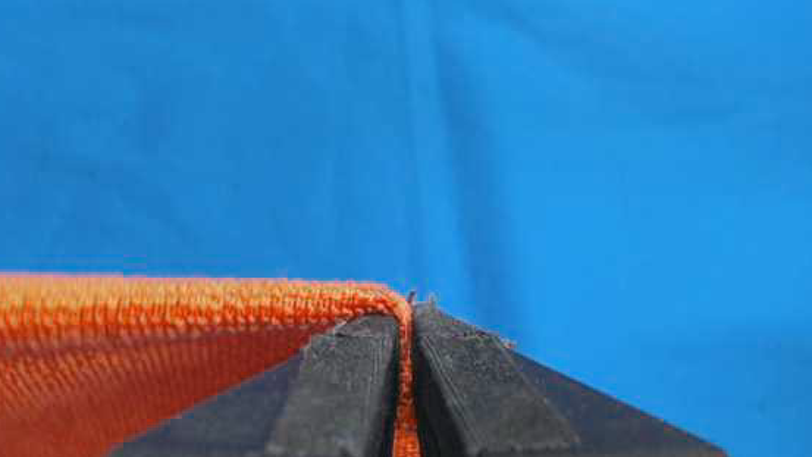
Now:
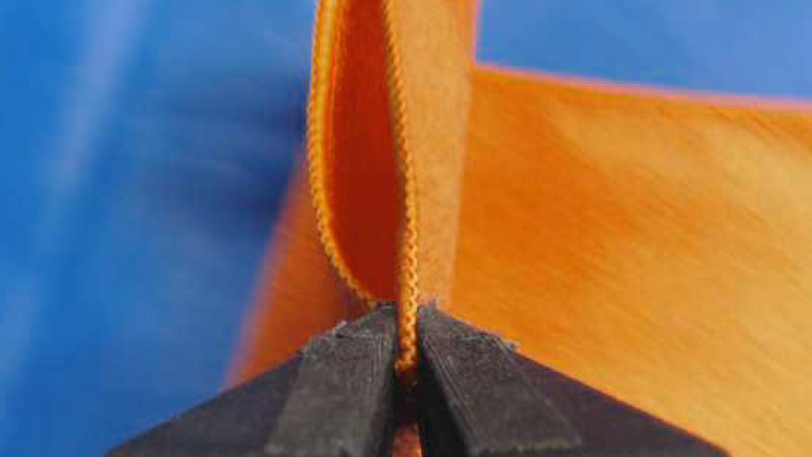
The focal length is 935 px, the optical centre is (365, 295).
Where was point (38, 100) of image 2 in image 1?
out of view
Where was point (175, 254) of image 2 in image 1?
out of view
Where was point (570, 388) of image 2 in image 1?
on the gripper
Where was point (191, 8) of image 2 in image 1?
out of view
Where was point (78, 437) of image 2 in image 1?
out of view
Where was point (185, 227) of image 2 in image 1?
out of view
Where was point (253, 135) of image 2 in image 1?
out of view
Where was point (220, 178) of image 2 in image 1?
out of view
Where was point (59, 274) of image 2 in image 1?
out of view
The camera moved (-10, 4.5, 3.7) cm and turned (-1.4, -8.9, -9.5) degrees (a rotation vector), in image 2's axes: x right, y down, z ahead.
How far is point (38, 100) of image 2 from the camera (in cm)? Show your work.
Same point in image 1: out of view, so can't triangulate
Estimated depth ≈ 29.7 cm
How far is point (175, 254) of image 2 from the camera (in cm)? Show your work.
Same point in image 1: out of view, so can't triangulate
Estimated depth ≈ 27.4 cm
